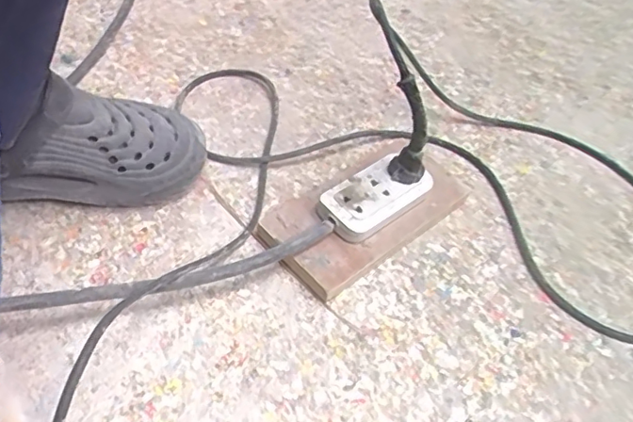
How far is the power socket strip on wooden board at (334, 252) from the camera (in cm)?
57.5
